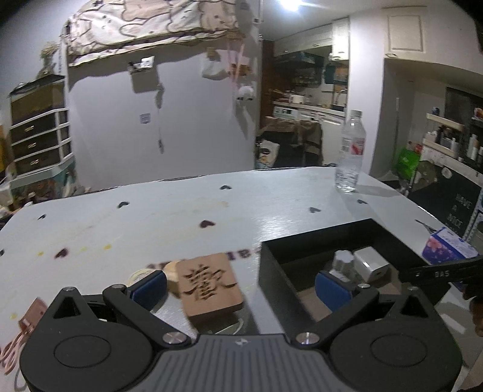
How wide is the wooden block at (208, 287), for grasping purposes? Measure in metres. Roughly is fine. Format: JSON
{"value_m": 0.06}
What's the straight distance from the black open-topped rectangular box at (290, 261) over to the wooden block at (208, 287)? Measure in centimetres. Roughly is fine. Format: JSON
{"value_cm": 12}
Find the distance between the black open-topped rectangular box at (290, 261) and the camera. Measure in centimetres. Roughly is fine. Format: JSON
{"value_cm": 29}
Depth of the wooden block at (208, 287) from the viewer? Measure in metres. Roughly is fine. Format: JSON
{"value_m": 0.23}
